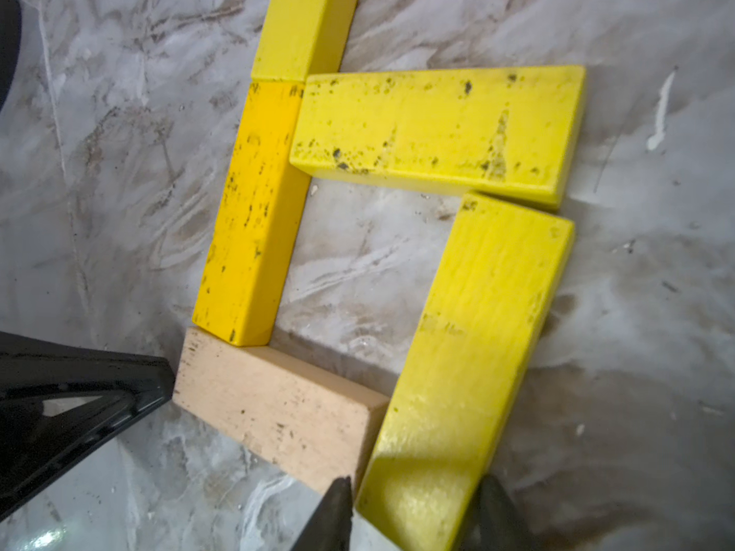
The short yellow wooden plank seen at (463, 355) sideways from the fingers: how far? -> 1.2 centimeters right.
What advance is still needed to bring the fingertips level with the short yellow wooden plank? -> 1.3 centimeters.
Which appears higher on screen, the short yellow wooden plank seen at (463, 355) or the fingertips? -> The short yellow wooden plank seen at (463, 355).
